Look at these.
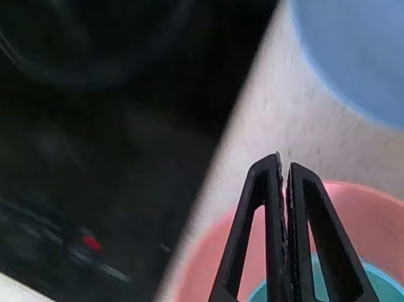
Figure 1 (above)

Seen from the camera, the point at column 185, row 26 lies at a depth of 13.2 inches.
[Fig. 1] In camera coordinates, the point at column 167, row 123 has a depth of 13.2 inches.
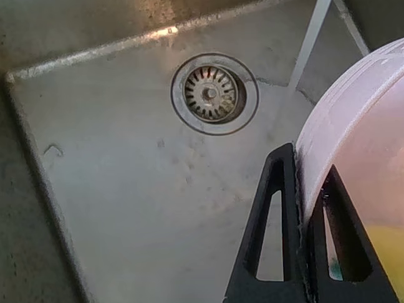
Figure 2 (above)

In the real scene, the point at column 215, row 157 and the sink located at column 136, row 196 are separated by 4.3 inches, point to point.
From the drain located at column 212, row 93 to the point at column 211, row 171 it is 4.4 inches.
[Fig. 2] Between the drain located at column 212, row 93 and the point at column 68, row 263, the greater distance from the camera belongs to the drain located at column 212, row 93.
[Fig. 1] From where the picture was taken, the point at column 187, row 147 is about 13.0 inches away.
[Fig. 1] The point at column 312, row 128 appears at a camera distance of 12.0 inches.
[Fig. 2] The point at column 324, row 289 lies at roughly 3.2 inches from the camera.
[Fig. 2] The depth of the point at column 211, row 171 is 20.4 inches.
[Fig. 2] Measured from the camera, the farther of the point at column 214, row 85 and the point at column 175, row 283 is the point at column 214, row 85.
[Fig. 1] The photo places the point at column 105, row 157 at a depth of 13.6 inches.
